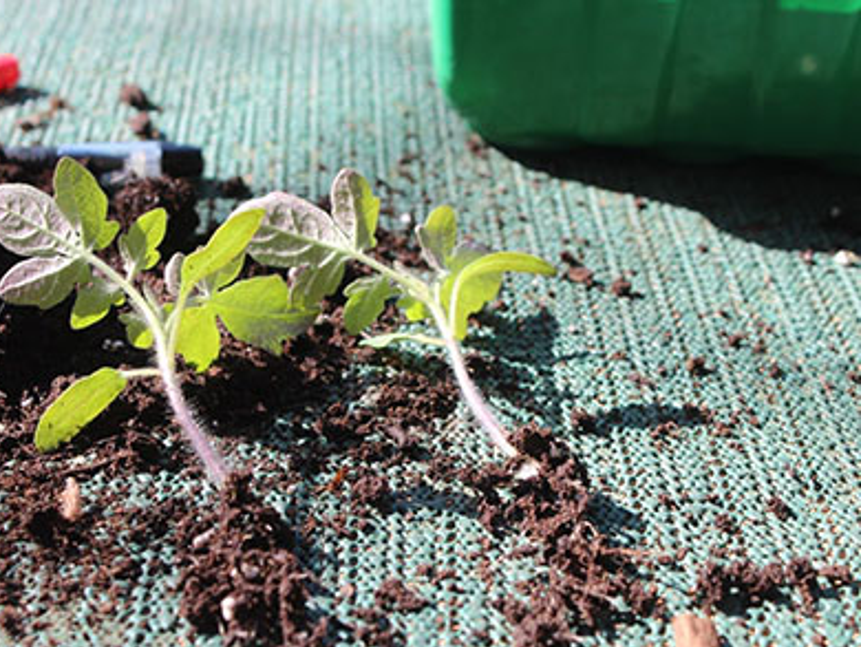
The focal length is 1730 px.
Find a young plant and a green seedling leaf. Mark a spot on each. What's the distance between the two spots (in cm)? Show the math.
Young plant: at (142, 314), depth ~ 30.8 cm
Green seedling leaf: at (482, 285), depth ~ 31.8 cm
Offset across the image ~ 6.2 cm
Depth offset = 31.8 - 30.8 = 1.0 cm
Straight-line distance = sqrt(offset across the image**2 + depth offset**2) = sqrt(6.2**2 + 1.0**2) = 6.3 cm
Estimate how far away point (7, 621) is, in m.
0.268
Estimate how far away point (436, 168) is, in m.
0.391
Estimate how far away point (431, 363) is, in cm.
32.2
